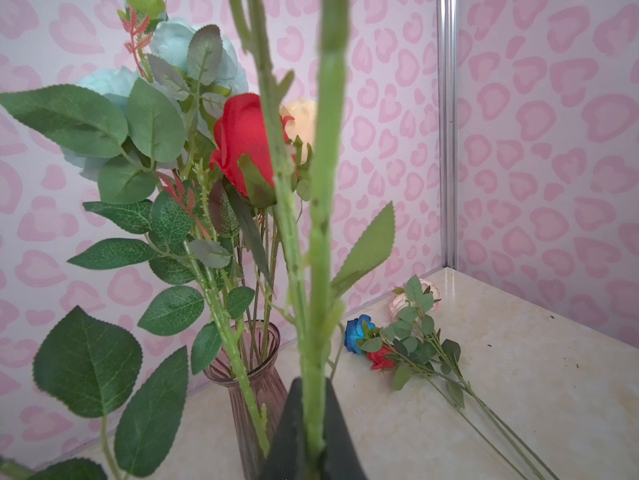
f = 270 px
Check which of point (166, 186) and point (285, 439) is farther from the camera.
Point (166, 186).
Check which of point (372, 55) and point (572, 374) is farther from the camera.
Point (372, 55).
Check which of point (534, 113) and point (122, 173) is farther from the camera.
Point (534, 113).
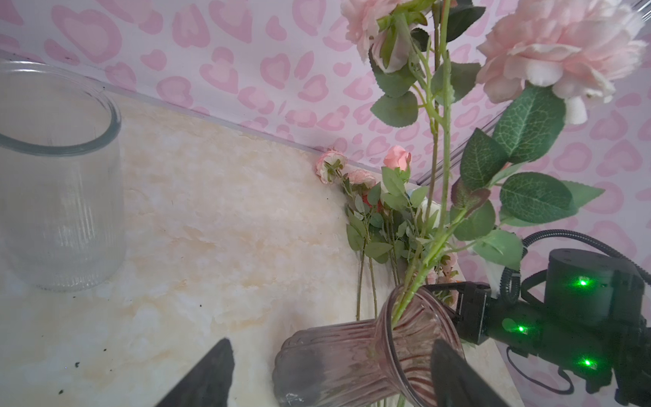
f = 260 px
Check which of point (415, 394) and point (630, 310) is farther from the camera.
Point (630, 310).
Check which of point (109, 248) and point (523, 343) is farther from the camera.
Point (523, 343).
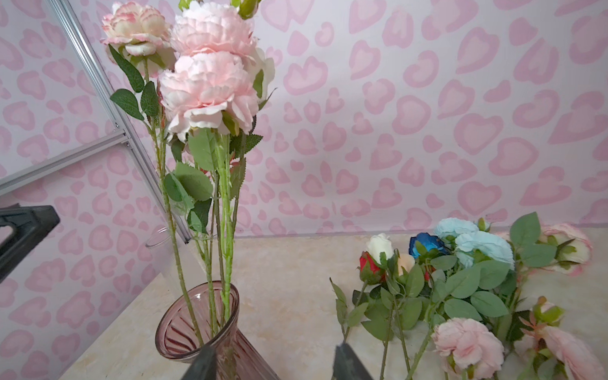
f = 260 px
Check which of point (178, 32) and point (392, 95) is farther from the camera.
Point (392, 95).
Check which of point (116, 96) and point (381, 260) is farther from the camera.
Point (381, 260).
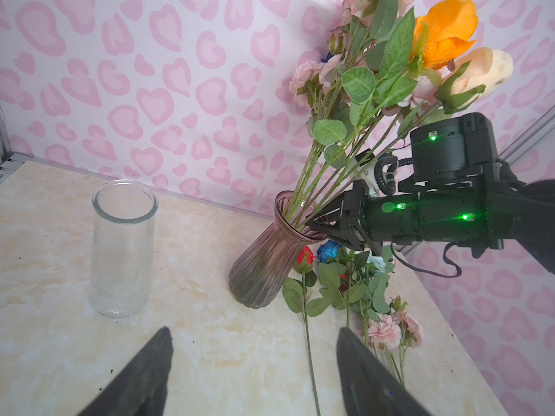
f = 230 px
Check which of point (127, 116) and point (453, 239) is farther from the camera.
Point (127, 116).
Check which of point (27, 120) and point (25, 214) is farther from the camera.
Point (27, 120).
